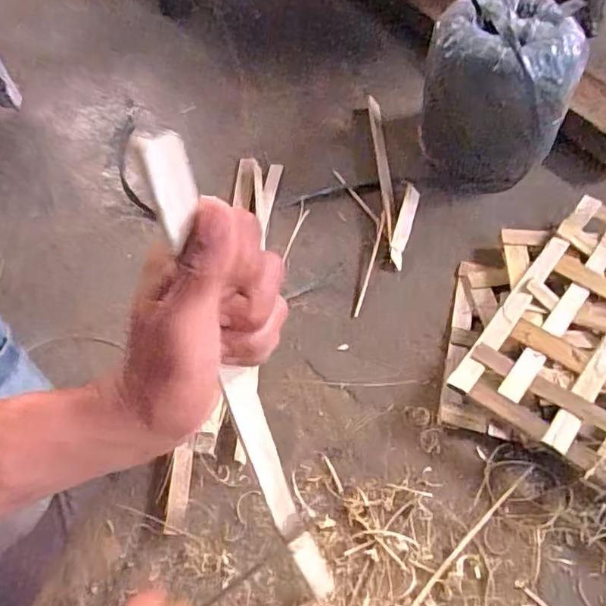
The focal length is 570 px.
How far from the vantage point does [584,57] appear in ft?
2.192

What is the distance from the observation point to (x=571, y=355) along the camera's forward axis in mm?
574

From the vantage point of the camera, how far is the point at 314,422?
0.588 meters

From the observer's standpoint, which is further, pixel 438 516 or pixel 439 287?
pixel 439 287

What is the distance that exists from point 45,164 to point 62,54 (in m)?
0.311

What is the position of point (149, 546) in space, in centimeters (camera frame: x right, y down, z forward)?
(-14.0, 22.3, 52.6)

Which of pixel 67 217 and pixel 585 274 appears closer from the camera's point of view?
pixel 585 274

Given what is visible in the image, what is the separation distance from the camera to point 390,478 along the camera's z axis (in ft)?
1.799

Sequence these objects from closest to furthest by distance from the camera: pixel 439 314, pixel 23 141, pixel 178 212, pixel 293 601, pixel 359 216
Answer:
pixel 178 212 → pixel 293 601 → pixel 439 314 → pixel 359 216 → pixel 23 141

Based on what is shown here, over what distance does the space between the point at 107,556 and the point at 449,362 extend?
386 mm

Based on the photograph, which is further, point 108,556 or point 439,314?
point 439,314

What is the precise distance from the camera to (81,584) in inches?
20.16

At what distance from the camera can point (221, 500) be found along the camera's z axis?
54.6cm

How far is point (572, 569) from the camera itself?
19.41 inches

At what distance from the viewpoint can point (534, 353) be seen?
0.578 meters

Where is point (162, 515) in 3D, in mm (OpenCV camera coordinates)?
(-129, 197, 530)

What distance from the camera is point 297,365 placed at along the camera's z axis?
0.625 metres

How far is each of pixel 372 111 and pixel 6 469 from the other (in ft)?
2.356

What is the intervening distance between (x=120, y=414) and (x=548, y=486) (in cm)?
43.9

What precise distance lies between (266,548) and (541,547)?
9.77 inches

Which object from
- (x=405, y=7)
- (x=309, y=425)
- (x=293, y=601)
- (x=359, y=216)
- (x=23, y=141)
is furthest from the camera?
(x=405, y=7)

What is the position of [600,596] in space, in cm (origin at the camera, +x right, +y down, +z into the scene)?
(25.5, 25.2, 47.8)

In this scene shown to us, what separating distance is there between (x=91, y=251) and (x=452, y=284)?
1.480ft
